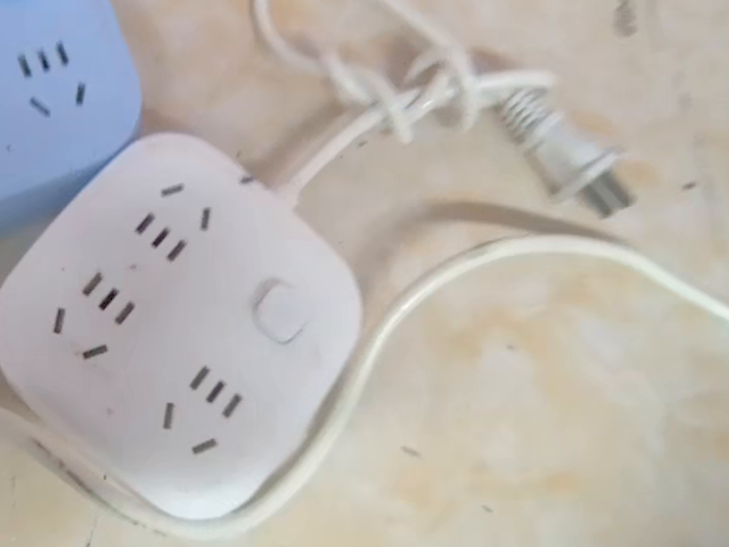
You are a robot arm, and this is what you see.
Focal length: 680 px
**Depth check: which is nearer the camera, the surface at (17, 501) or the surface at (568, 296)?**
the surface at (17, 501)

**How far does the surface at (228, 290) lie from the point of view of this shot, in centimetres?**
21.2 centimetres

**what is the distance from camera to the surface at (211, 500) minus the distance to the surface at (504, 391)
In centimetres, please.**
-8.1 centimetres

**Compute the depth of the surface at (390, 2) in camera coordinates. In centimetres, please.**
30.3 centimetres

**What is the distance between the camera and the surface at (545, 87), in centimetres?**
29.4 centimetres

